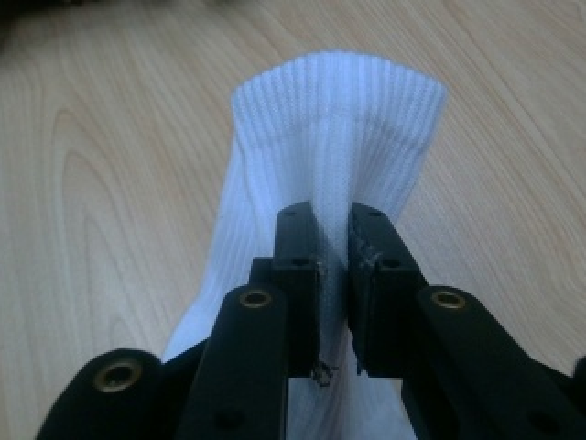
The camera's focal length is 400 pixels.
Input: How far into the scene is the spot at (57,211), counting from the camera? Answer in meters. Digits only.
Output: 0.180
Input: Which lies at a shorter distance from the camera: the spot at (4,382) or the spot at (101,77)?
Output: spot at (4,382)
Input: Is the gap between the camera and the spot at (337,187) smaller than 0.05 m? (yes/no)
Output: No
